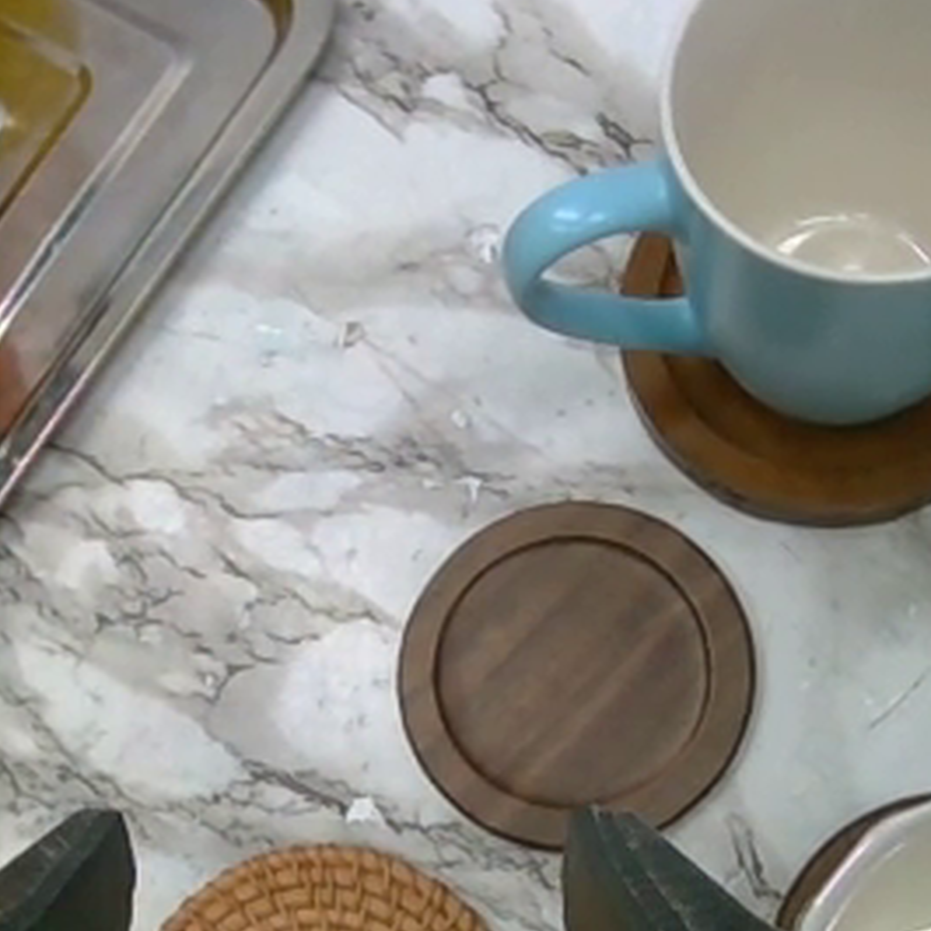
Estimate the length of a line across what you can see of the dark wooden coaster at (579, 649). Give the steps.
Physical size ≈ 8.9 cm
Opposite edges: (404, 709), (750, 633)
Size in the image = √((750 − 404)² + (709 − 633)²) = 354 px
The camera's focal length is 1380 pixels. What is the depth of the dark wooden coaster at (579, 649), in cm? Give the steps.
Depth = focal length × physical size / size in the image = 1380 × 8.9 / 354 = 34.7 cm
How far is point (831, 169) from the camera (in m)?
0.330
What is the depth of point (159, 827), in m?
0.369
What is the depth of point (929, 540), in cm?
34.4
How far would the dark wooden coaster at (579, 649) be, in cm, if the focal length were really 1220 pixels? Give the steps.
Depth = focal length × physical size / size in the image = 1220 × 8.9 / 354 = 30.7 cm
